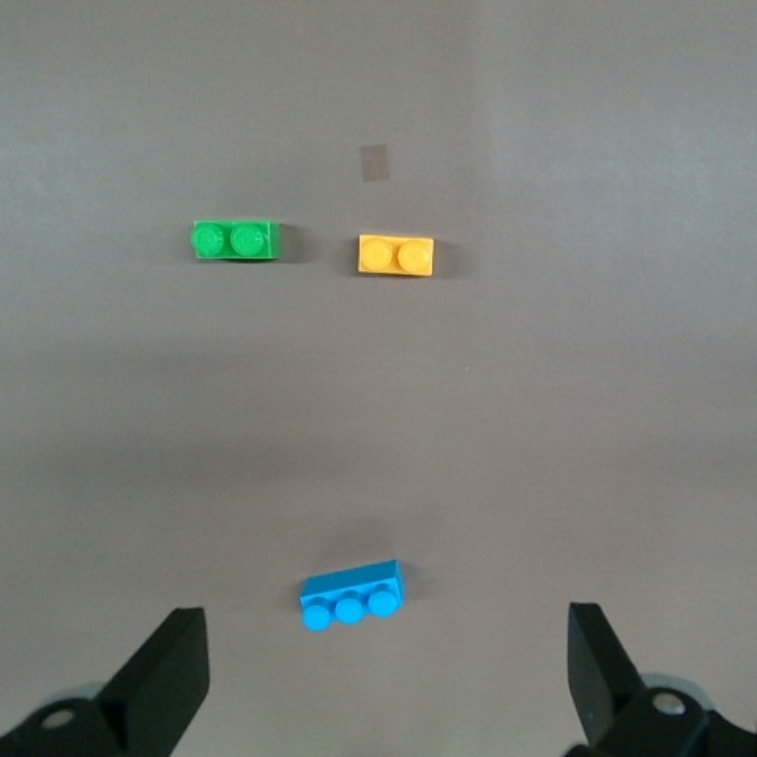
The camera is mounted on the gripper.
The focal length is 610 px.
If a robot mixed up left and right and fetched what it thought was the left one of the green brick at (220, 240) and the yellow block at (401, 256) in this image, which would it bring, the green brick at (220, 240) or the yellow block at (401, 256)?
The yellow block
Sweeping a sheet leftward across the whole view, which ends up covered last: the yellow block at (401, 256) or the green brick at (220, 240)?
The green brick
